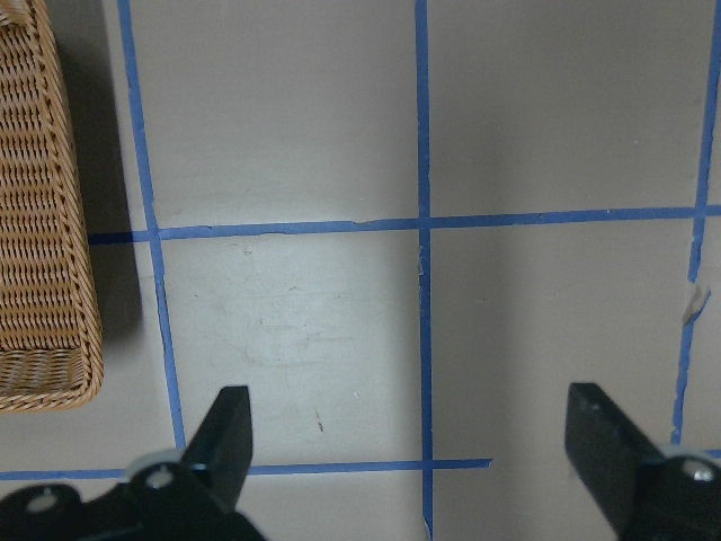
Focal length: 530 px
In this photo, of point column 303, row 451 and point column 656, row 43, the more distant one is point column 303, row 451.
Going straight from point column 487, row 191 to point column 537, row 340 covers 14.3 cm.
The estimated depth of point column 537, row 340 from the camera is 47.3 cm.
In this photo, of point column 125, row 56 and point column 6, row 441, the more distant one is point column 6, row 441.
Measured from the camera, point column 487, row 191 is 44.2 cm away.
